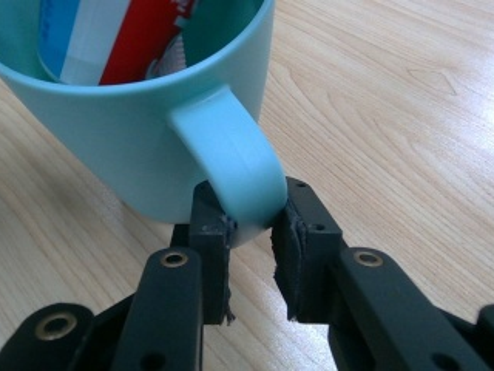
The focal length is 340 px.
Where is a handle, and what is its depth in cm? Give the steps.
Location: (215, 127)
Endpoints: (207, 177), (269, 144)
Span in the image = √((269 − 207)² + (177 − 144)²) = 70 px
Physical span ≈ 1.5 cm
Distance from the camera = focal length × physical span ÷ span in the image = 340 × 1.5 ÷ 70 = 7.3 cm
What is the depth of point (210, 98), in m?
0.07
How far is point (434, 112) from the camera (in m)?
0.19
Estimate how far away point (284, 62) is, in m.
0.22
